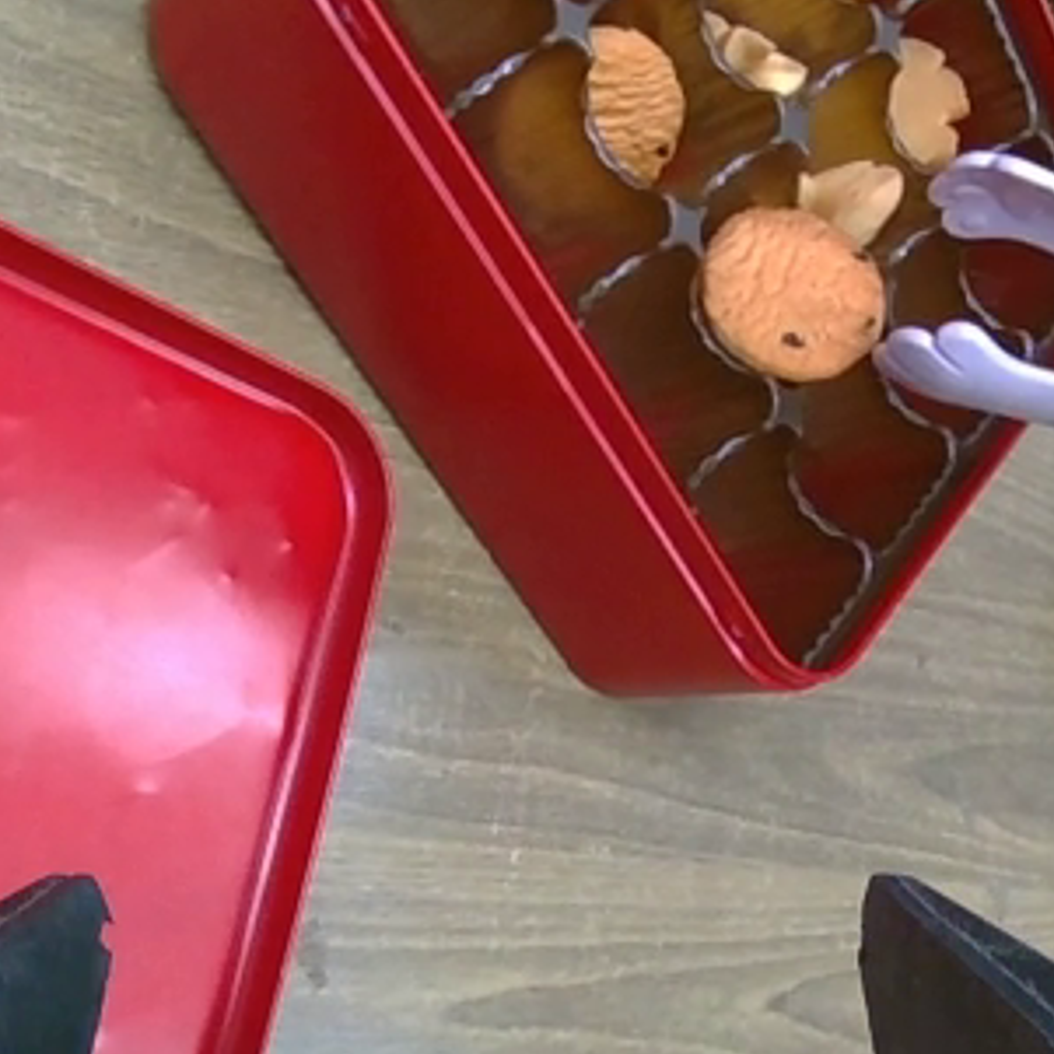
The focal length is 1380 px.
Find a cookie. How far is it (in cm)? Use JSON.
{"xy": [789, 295], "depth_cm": 28.5}
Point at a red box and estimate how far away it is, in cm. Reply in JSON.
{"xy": [323, 15], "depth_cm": 22.0}
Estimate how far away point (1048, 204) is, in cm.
27.0
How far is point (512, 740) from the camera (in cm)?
30.4
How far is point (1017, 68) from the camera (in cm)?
33.6
